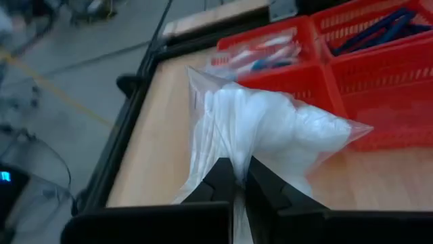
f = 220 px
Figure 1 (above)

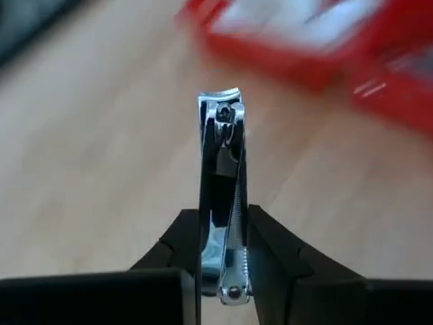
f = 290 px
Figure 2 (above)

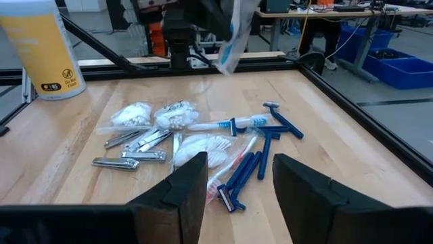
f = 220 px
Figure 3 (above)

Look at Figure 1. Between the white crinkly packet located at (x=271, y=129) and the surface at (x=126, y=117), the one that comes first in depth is the white crinkly packet located at (x=271, y=129).
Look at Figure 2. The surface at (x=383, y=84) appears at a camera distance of 0.22 m.
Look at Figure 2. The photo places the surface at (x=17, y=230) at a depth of 0.23 m.
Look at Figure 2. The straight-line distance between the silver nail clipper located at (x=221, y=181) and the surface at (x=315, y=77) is 0.19 m.
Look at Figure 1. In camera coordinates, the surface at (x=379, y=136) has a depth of 0.21 m.
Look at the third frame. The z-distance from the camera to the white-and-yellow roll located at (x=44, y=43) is 0.46 m.
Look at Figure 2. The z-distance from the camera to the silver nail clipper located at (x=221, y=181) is 0.10 m.
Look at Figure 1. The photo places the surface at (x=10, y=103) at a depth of 2.87 m.
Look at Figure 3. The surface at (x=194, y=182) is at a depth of 0.07 m.
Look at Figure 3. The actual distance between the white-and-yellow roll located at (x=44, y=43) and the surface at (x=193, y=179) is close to 0.56 m.
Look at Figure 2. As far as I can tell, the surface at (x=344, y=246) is 0.21 m from the camera.
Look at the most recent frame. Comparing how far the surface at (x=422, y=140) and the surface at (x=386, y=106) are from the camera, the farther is the surface at (x=386, y=106).
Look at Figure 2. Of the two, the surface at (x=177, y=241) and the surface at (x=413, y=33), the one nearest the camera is the surface at (x=177, y=241).
